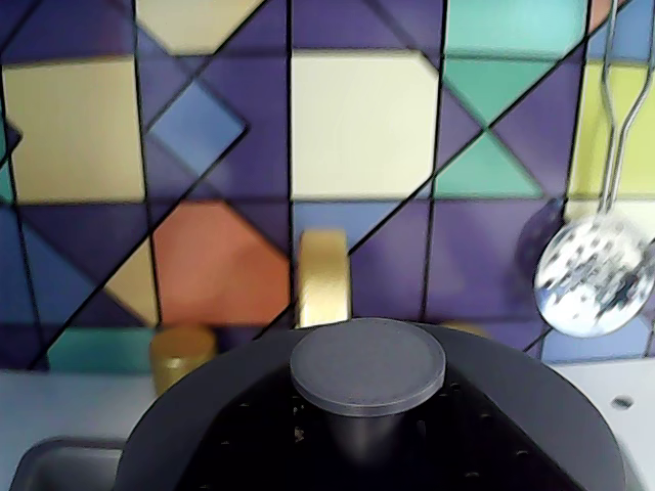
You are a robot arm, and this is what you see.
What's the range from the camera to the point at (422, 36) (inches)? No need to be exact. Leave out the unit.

9

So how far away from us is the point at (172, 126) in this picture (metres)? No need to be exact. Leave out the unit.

0.24

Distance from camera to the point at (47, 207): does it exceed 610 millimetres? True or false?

False.

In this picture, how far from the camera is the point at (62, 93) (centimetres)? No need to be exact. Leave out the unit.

23

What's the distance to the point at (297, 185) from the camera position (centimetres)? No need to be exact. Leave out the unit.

25

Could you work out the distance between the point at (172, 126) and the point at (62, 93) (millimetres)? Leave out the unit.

40

